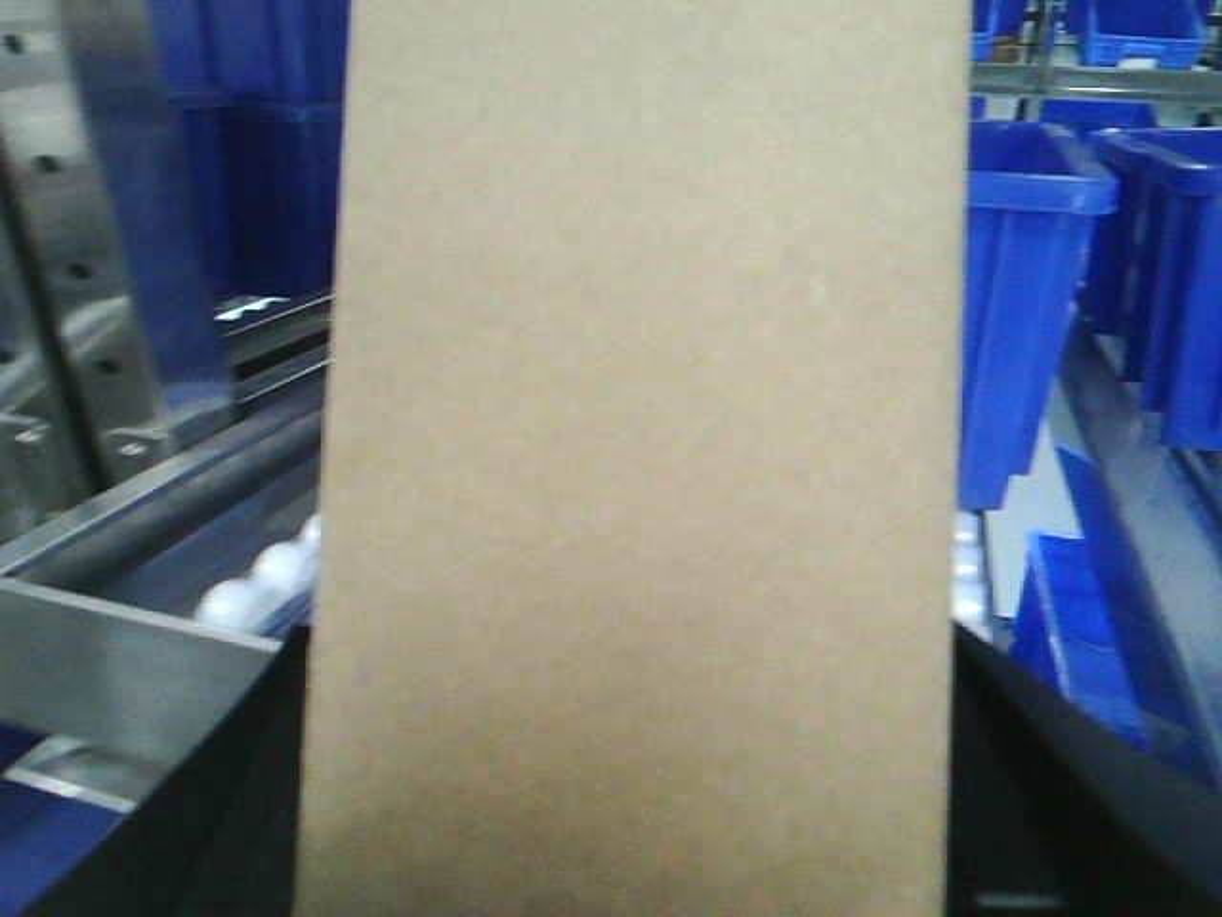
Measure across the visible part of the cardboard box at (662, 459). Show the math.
Actual size: about 5.7 cm
Opposite edges: (324, 449), (956, 468)
Size in the image = sqrt((956 - 324)^2 + (468 - 449)^2) = 632 px
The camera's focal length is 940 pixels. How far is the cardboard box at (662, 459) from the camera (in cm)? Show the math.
Depth = focal length * actual size / size in the image = 940 * 5.7 / 632 = 8.5 cm
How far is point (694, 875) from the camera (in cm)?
8.3
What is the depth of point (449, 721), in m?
0.084
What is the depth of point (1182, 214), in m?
0.525
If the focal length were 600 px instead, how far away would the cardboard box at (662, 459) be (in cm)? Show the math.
Depth = focal length * actual size / size in the image = 600 * 5.7 / 632 = 5.4 cm
